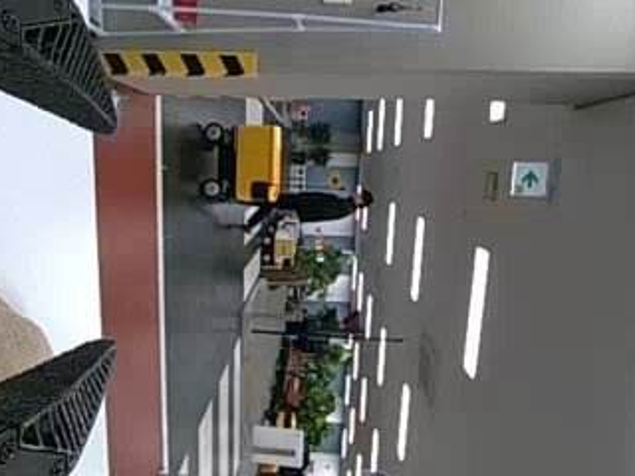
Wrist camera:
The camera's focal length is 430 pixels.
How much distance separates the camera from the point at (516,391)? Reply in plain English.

The estimated depth of the point at (516,391) from the camera is 3.41 m.

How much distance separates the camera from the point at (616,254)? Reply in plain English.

The estimated depth of the point at (616,254) from the camera is 2.39 m.

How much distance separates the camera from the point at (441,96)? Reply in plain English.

The estimated depth of the point at (441,96) from the camera is 2.55 m.

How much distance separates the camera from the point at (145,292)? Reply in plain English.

The estimated depth of the point at (145,292) from the camera is 2.82 m.

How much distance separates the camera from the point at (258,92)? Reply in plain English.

The estimated depth of the point at (258,92) from the camera is 2.50 m.

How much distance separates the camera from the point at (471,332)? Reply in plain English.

The estimated depth of the point at (471,332) from the camera is 4.30 m.

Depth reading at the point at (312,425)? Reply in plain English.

Looking through the camera, the point at (312,425) is about 10.08 m away.

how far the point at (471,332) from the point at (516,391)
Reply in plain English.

The point at (516,391) lies at a distance from the point at (471,332) of about 0.93 m.

